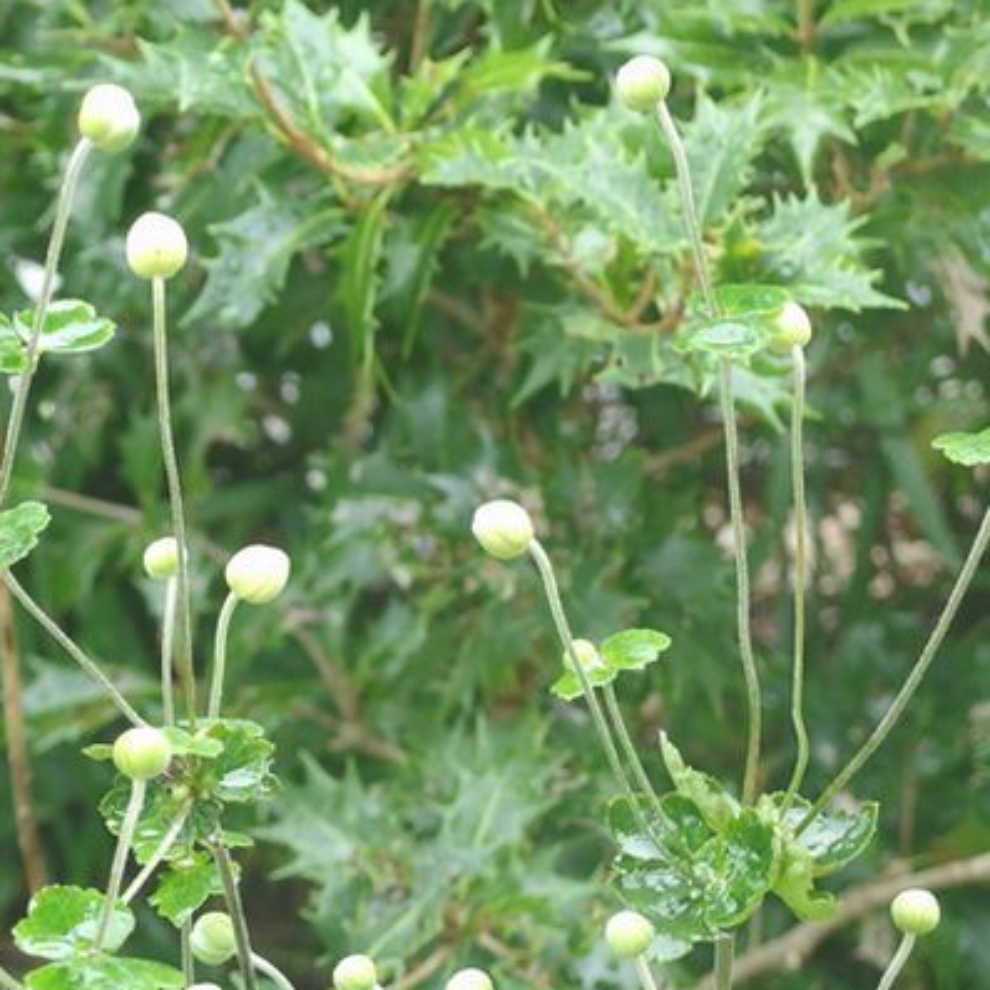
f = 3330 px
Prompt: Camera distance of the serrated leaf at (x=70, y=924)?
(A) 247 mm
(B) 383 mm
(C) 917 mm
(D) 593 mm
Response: (D)

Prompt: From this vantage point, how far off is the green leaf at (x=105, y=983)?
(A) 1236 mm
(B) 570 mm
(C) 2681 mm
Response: (B)

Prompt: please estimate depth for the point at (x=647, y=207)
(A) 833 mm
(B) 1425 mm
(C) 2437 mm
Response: (A)

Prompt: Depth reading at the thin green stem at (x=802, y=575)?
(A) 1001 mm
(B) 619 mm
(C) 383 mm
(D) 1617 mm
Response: (B)

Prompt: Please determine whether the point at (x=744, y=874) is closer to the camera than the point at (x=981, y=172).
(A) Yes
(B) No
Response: (A)

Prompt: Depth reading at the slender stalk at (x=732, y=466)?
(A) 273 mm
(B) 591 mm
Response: (B)

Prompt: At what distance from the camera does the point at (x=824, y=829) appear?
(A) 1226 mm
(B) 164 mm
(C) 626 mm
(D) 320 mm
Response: (C)

